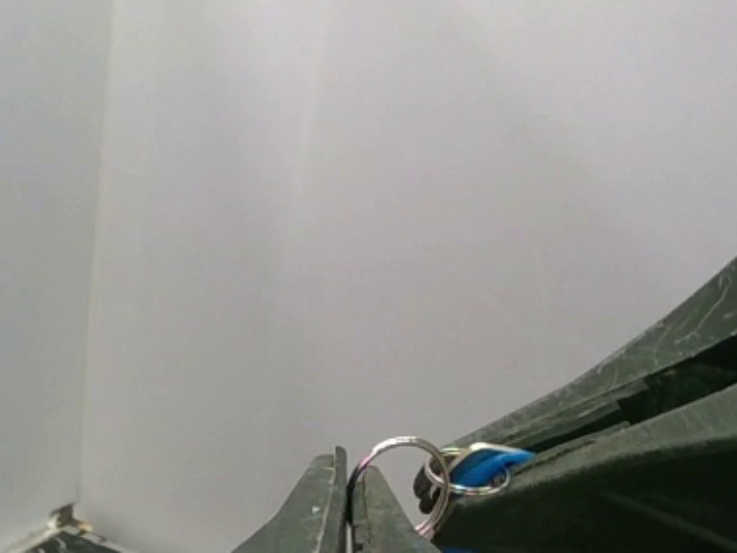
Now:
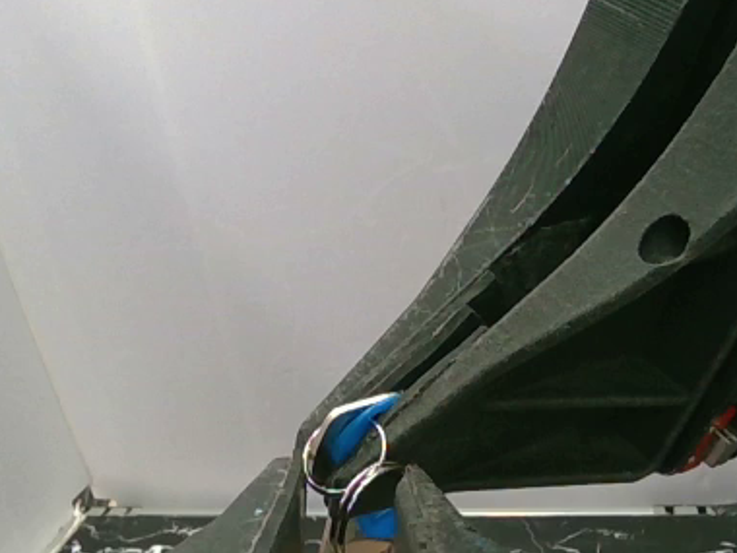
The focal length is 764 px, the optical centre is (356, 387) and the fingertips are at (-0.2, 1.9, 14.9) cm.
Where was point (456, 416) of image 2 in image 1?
[578, 489]
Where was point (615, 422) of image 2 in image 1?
out of view
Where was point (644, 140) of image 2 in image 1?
out of view
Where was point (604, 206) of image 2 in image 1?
out of view
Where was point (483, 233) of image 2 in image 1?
[646, 351]
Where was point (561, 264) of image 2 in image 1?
[709, 395]
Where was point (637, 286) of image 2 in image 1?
out of view
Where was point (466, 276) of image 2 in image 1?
[621, 378]
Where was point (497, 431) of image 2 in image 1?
[598, 524]
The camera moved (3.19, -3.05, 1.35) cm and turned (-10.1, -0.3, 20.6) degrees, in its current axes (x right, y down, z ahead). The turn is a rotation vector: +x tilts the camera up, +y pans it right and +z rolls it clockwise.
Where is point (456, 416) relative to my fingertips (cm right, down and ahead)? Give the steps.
Same point in image 1: (578, 489)
Lens distortion: small
With the camera's turn undone = (578, 489) rotated by (10.1, 0.3, -20.6) degrees = (580, 271)
Disparity in y = 271 - 416 = -145 px
Pixels from centre = 271 - 387 = -116 px
Depth = (focal length * move down - pixels from centre * move ahead) / disparity = (764 * (-3.05) - (-116) * 1.35) / (-145) = (-2330.2 - (-156.6)) / (-145) = -2173.6 / (-145) = 15.0 cm
Right of the camera = (x - centre x) * depth / focal length = (456 - 356) * 15.0 / 764 = 2.0 cm
Down from the camera = (y - centre y) * depth / focal length = (416 - 387) * 15.0 / 764 = 0.6 cm
From the fingertips = (right, down, depth) - fingertips = (2.0, 0.6, 15.0) - (-0.2, 1.9, 14.9) = (2.2, -1.3, 0.1) cm
Between the fingers? maybe
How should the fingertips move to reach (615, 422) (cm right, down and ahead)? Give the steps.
Same point in image 1: out of view, so can't triangulate
Depth: about 16.6 cm
Right of the camera = (x - centre x) * depth / focal length = (615 - 356) * 16.6 / 764 = 5.6 cm
Down from the camera = (y - centre y) * depth / focal length = (422 - 387) * 16.6 / 764 = 0.8 cm
From the fingertips = (right, down, depth) - fingertips = (5.6, 0.8, 16.6) - (-0.2, 1.9, 14.9) = (5.8, -1.1, 1.7) cm
Between the fingers? no
